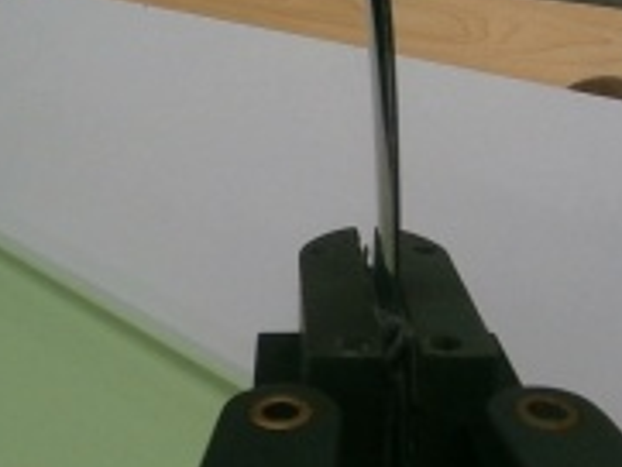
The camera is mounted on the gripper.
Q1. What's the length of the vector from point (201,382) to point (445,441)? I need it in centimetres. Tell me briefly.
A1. Straight-line distance, point (201,382) to point (445,441): 26.2 centimetres.

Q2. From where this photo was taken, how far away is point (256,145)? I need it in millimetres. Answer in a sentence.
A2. Seen from the camera, point (256,145) lies at a depth of 430 millimetres.

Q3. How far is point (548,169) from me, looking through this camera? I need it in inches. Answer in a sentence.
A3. Point (548,169) sits 14.2 inches from the camera.

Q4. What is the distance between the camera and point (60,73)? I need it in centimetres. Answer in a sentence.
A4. From the viewpoint of this photo, point (60,73) is 53.9 centimetres away.

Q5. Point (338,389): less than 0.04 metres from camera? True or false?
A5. false

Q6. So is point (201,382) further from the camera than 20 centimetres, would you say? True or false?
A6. true

